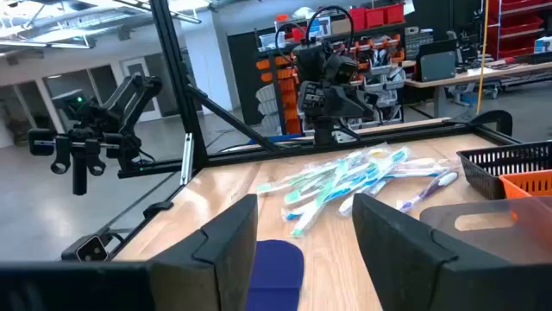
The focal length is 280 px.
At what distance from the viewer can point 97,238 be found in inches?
16.61

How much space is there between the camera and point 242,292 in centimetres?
8.0

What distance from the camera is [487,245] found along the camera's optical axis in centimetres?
28.2

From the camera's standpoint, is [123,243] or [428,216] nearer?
[428,216]

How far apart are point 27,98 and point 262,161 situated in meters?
5.85

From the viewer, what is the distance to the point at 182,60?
73.2cm

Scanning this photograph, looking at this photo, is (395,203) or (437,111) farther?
(437,111)

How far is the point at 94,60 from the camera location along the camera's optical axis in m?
4.75

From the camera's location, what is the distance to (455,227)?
0.28 metres

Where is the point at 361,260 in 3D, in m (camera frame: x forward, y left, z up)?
(0.343, -0.104, -0.127)

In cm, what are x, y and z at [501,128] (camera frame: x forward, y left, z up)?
(67.2, -54.6, 7.0)

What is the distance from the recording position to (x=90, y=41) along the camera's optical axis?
4.68 m

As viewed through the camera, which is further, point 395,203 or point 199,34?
point 199,34

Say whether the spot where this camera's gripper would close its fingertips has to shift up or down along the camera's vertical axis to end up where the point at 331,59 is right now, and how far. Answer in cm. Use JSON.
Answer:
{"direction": "up", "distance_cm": 21.5}

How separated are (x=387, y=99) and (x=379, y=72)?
221 mm

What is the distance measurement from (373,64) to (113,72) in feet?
14.93

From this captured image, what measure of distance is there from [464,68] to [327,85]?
7.144 ft

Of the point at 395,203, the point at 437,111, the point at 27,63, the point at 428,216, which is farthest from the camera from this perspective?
the point at 27,63

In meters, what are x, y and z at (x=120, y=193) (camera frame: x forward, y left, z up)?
(3.185, 1.807, -0.414)

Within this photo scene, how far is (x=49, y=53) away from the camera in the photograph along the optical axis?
15.241 ft

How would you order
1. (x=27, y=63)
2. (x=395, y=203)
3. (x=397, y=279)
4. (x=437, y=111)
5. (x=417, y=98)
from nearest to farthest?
(x=397, y=279) → (x=395, y=203) → (x=437, y=111) → (x=417, y=98) → (x=27, y=63)

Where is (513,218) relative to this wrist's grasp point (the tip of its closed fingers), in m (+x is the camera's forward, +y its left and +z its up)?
(0.164, -0.224, -0.043)

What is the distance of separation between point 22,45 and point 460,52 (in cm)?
608.9

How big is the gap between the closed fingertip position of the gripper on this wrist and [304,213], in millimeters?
366

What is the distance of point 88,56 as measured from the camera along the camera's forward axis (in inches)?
186.09

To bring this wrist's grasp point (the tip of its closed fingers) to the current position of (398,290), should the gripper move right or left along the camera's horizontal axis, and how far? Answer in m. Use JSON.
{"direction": "right", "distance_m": 0.022}

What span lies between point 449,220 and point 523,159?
28.8 centimetres
